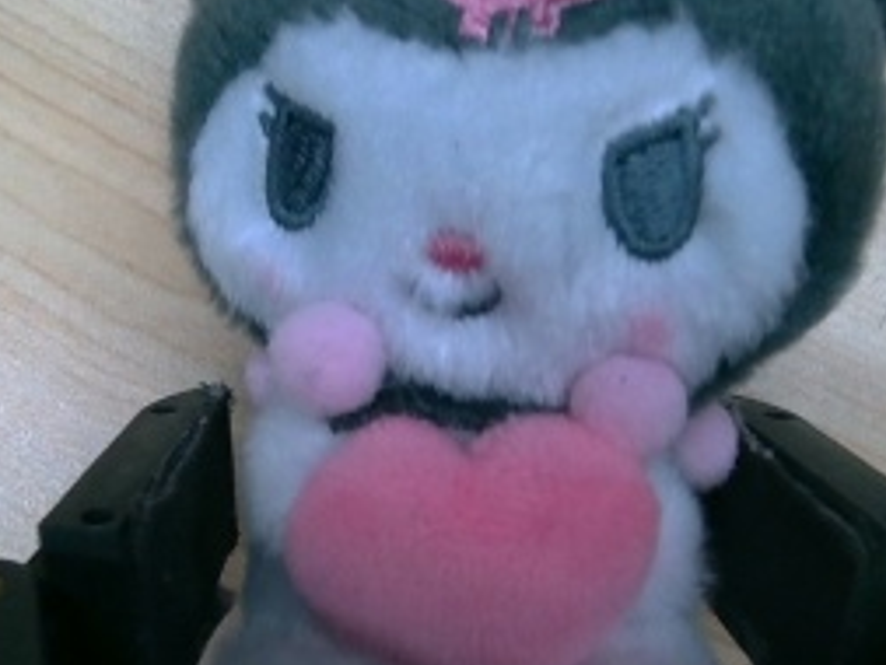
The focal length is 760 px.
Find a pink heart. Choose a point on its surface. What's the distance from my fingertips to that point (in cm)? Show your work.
Where the fingertips would meet: pixel (454, 456), depth: about 11.2 cm
Pink heart: pixel (471, 547), depth: about 6.2 cm
Ahead = object depth - fingertip depth = 6.2 - 11.2 = -5.0 cm
Right of the fingertips: about -0.3 cm
Down from the fingertips: about 0.4 cm
Distance = sqrt(ahead^2 + right^2 + down^2) = sqrt((-5.0)^2 + (-0.3)^2 + 0.4^2) = 5.0 cm
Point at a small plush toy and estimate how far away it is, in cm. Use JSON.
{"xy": [534, 190], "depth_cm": 6.3}
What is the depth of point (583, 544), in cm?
6.2
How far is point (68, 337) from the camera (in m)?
0.109
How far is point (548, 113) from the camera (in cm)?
6.2
